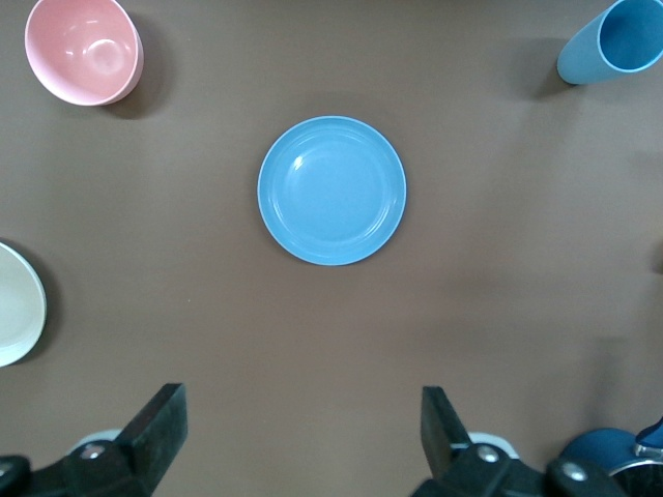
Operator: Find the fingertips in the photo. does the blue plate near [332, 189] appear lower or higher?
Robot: higher
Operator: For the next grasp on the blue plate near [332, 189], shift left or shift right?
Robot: right
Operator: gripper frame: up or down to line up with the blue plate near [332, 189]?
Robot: up
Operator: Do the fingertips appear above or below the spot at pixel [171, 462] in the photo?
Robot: above
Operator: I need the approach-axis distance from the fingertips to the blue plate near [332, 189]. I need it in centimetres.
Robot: roughly 40.4 centimetres
